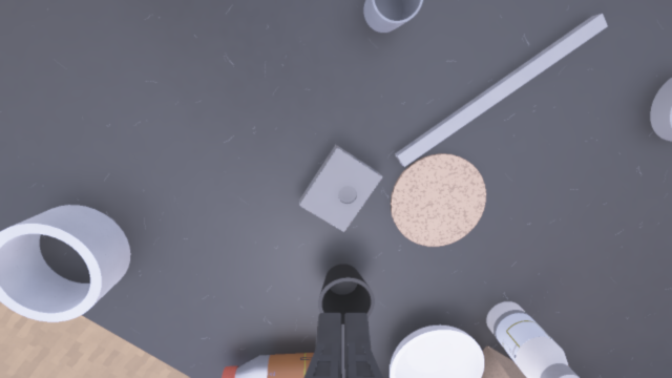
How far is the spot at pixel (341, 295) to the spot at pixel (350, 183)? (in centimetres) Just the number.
13

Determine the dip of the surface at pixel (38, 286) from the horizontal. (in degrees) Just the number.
90

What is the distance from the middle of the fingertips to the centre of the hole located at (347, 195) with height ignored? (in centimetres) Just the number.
2

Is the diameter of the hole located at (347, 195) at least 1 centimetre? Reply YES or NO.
YES

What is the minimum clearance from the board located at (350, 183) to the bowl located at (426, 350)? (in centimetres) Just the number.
14

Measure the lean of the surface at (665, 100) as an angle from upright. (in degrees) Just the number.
0

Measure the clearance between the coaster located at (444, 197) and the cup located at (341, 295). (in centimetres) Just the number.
6

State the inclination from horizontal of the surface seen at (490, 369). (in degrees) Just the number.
90

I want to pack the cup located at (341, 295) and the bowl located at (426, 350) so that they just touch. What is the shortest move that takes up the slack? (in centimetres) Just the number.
6

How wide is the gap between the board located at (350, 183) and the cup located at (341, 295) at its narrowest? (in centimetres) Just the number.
4

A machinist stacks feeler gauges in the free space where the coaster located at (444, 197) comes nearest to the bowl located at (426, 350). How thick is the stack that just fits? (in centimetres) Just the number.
9

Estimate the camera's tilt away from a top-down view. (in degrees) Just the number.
16

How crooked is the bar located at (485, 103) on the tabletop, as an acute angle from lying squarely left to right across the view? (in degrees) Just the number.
35

